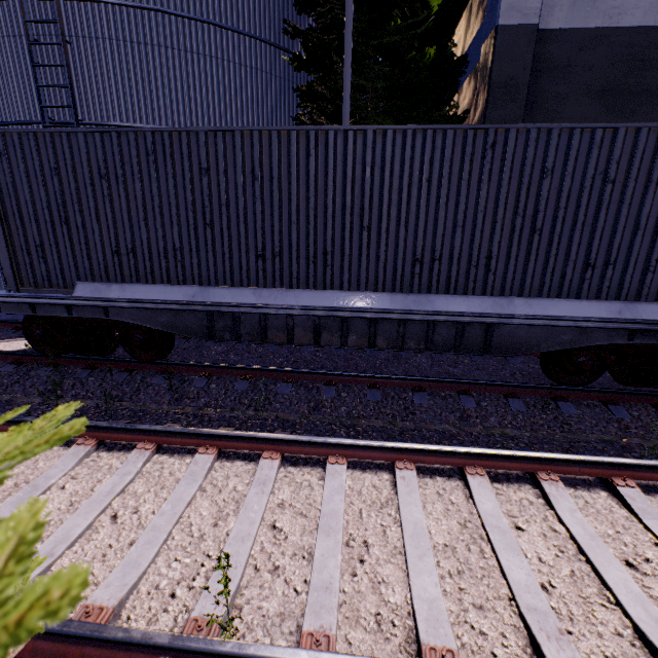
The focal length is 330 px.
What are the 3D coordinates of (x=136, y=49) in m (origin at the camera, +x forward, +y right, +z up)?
(9.78, -5.73, 8.30)

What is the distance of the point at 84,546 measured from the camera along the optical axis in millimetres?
2816

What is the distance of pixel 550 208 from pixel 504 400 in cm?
306

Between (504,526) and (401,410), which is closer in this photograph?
(504,526)

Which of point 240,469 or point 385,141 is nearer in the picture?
point 240,469

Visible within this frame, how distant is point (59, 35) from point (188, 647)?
14.5m

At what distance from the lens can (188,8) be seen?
990 cm

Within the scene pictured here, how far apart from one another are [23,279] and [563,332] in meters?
9.26

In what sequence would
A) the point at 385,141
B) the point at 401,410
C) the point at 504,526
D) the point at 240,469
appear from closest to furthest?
the point at 504,526, the point at 240,469, the point at 385,141, the point at 401,410

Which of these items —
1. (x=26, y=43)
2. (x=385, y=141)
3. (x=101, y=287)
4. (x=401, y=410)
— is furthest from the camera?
(x=26, y=43)

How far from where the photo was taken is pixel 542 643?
2.12 metres

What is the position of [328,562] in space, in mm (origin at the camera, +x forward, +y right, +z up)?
(2670, -4, -1898)

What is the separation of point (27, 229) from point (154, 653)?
6.65m

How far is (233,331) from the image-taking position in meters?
5.66

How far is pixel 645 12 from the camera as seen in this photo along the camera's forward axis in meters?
7.68

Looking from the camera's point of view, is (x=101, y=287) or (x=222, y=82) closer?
(x=101, y=287)

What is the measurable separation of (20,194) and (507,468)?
8329 mm

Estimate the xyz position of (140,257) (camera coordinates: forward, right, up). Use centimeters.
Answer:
(560, -321, 122)

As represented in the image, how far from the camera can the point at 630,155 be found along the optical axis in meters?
4.50

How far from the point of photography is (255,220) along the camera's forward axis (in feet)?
17.1

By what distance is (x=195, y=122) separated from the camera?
10.7 metres

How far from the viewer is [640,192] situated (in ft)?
15.2

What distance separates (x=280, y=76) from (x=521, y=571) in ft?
47.8
